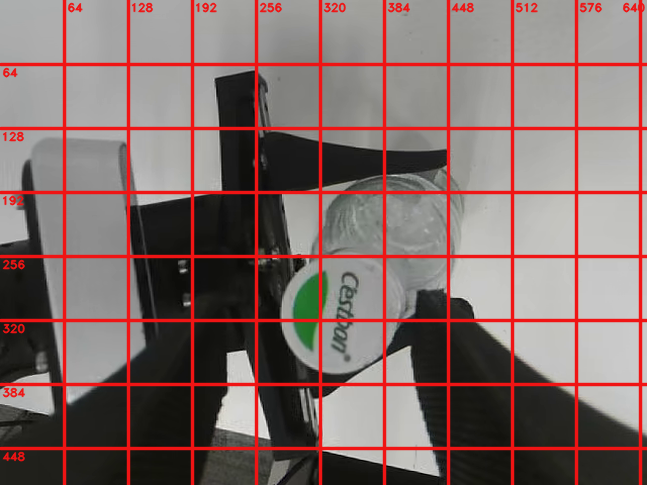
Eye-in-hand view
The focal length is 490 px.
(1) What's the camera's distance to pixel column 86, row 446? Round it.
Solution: 6 cm.
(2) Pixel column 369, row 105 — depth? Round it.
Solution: 30 cm.
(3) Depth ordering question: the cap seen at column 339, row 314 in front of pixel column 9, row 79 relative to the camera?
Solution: Yes.
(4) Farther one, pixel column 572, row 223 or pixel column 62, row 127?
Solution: Pixel column 62, row 127.
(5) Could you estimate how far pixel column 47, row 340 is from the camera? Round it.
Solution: 13 cm.
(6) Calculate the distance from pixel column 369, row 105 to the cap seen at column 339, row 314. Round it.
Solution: 19 cm.
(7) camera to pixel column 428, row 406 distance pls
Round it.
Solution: 11 cm.
